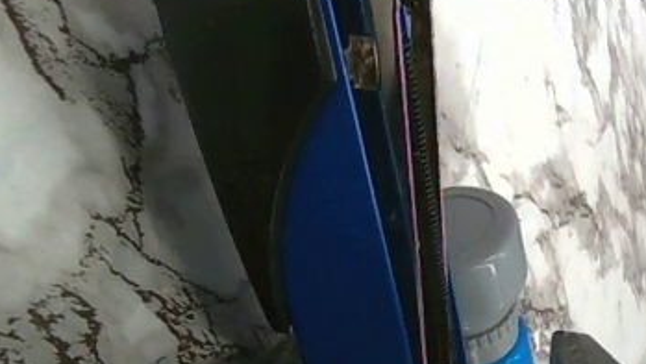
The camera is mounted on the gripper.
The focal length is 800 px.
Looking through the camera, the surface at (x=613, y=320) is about fifteen inches away.
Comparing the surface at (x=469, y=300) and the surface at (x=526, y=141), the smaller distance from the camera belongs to the surface at (x=469, y=300).
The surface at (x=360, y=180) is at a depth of four inches.
